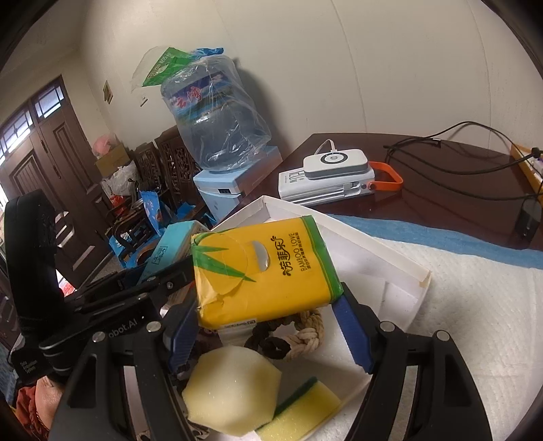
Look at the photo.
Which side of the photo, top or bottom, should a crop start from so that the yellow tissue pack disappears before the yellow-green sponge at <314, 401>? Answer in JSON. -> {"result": "top"}
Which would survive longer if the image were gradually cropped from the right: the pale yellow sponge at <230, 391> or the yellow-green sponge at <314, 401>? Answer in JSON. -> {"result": "the pale yellow sponge"}
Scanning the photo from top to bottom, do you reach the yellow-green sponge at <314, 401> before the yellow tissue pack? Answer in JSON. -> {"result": "no"}
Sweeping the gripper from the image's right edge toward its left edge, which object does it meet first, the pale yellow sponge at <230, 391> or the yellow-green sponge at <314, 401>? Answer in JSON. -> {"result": "the yellow-green sponge"}
